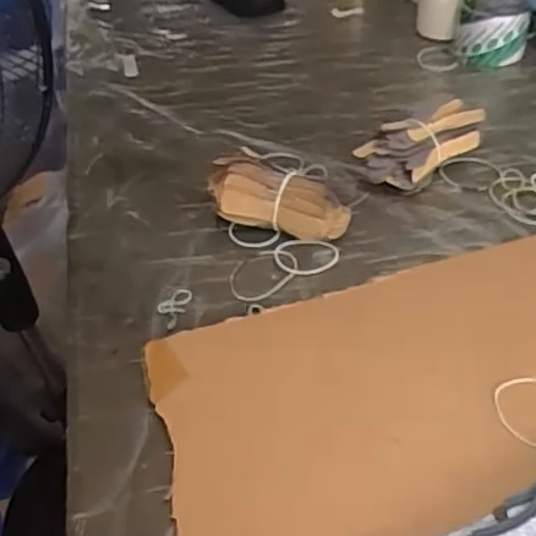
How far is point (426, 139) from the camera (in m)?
0.61
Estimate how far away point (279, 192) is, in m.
0.56
